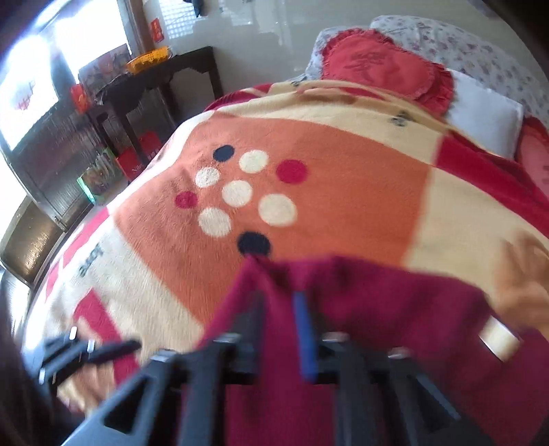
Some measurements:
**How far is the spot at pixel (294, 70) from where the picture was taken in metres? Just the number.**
0.939

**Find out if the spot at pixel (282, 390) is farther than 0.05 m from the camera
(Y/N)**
Y

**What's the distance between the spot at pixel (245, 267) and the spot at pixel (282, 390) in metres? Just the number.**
0.092

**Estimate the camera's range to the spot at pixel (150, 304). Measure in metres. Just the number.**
0.173

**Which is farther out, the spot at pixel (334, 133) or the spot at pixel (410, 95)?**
spot at pixel (410, 95)

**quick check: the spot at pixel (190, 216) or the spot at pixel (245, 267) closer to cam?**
spot at pixel (245, 267)

